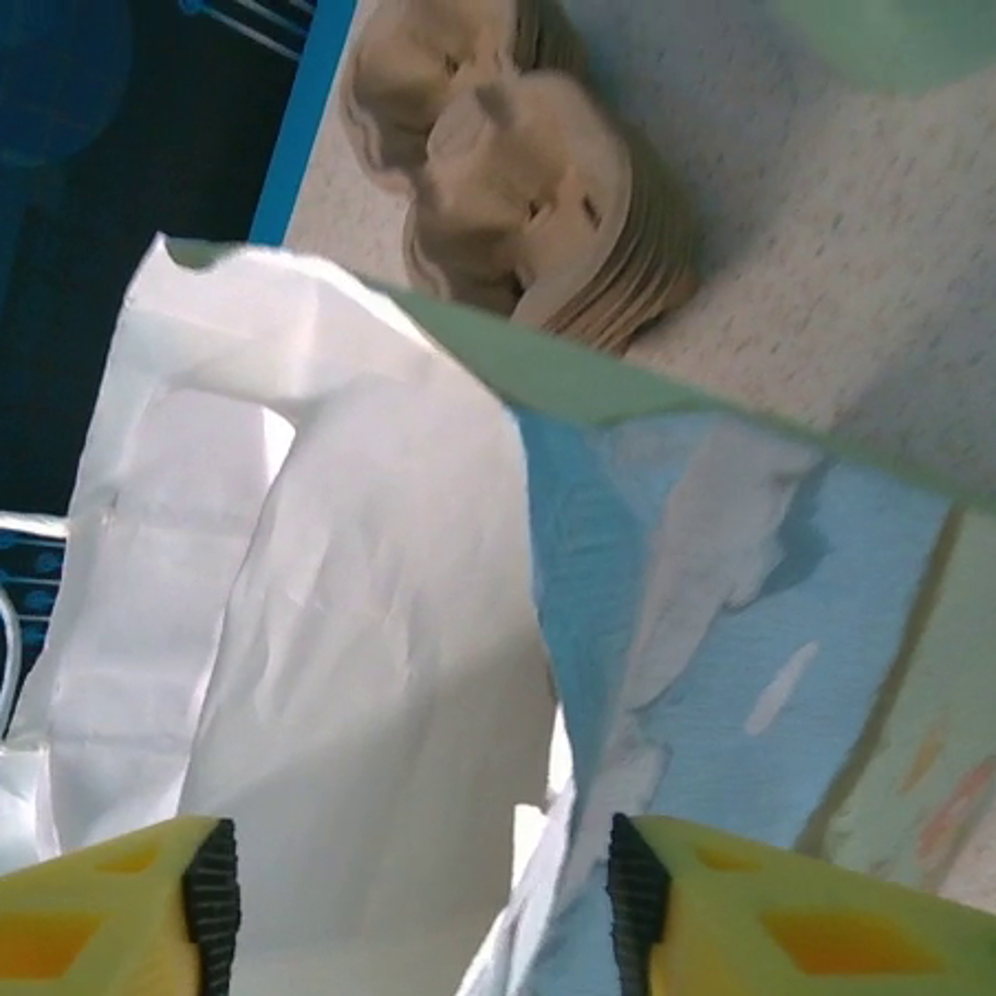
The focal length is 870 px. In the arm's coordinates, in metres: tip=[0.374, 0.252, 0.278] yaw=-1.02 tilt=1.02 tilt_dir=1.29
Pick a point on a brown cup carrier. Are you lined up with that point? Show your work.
Brown cup carrier: pixel (549, 219)
Spot straight below the gripper: (941, 783)
Error right in the picture: about -0.139 m
Error up in the picture: about 0.233 m
Picture right, in the arm's axes = (cos(yaw), sin(yaw)) = (cos(-1.02), sin(-1.02)) = (0.523, -0.852)
Picture up, in the arm's axes = (-sin(yaw), cos(yaw)) = (0.852, 0.523)
Move = error right * picture right + error up * picture up = -0.139 * (0.523, -0.852) + 0.233 * (0.852, 0.523) = (0.126, 0.240) m
New position = tip + move = (0.374, 0.252) + (0.126, 0.240) = (0.500, 0.492) m
Length of the move = sqrt(0.126^2 + 0.240^2) = 0.271 m
Lined up (within 0.02 m)? 0.271 >= 0.02, so no
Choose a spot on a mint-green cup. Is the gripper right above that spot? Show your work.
Mint-green cup: pixel (893, 45)
Spot straight below the gripper: (941, 783)
Error right in the picture: about -0.001 m
Error up in the picture: about 0.240 m
Picture right, in the arm's axes = (cos(yaw), sin(yaw)) = (cos(-1.02), sin(-1.02)) = (0.523, -0.852)
Picture up, in the arm's axes = (-sin(yaw), cos(yaw)) = (0.852, 0.523)
Move = error right * picture right + error up * picture up = -0.001 * (0.523, -0.852) + 0.240 * (0.852, 0.523) = (0.204, 0.126) m
New position = tip + move = (0.374, 0.252) + (0.204, 0.126) = (0.578, 0.378) m
Length of the move = sqrt(0.204^2 + 0.126^2) = 0.240 m
Lined up (within 0.02 m)? 0.240 >= 0.02, so no
